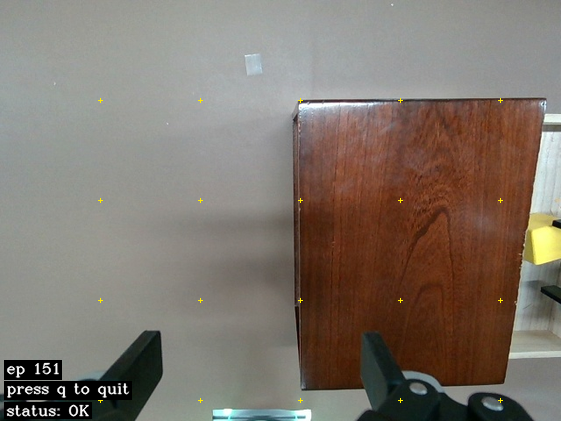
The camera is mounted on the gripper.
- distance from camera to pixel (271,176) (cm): 56.9
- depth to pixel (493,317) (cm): 40.0
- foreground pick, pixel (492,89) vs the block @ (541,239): block @ (541,239)
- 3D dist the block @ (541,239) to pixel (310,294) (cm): 30.1
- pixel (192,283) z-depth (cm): 60.9
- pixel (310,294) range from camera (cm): 39.1
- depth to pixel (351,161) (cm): 35.8
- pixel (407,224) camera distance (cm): 37.4
